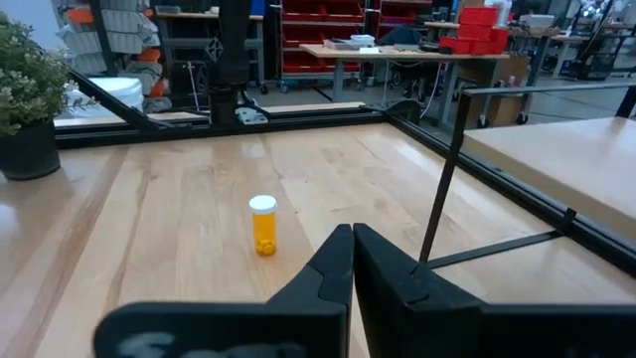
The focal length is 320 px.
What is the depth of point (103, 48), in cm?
214.4
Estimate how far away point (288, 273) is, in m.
0.317
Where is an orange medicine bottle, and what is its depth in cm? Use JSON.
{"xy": [263, 202], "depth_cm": 31.8}
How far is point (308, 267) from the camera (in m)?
0.073
